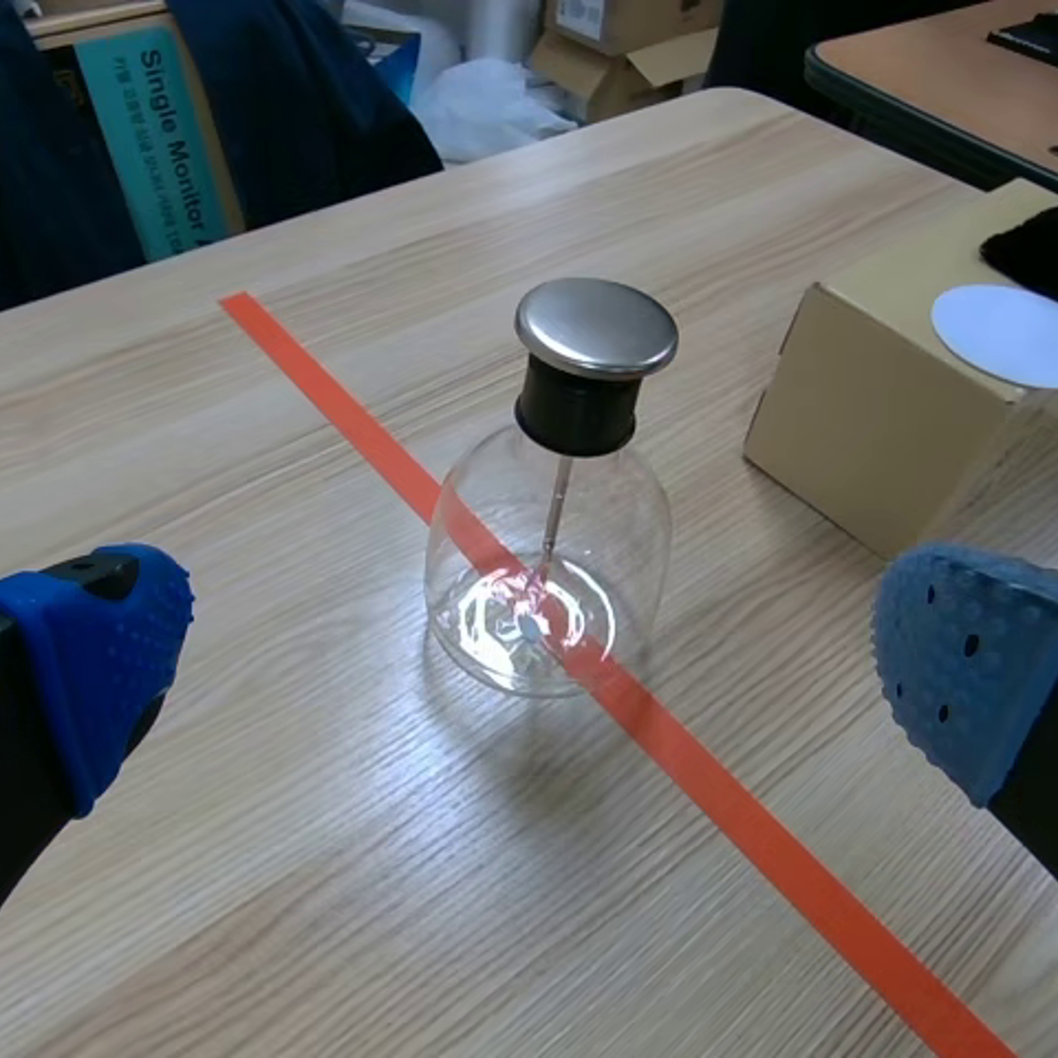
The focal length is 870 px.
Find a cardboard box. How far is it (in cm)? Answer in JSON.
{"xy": [878, 424], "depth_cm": 37.7}
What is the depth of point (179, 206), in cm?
61.2
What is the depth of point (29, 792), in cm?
8.7
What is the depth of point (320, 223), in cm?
58.9
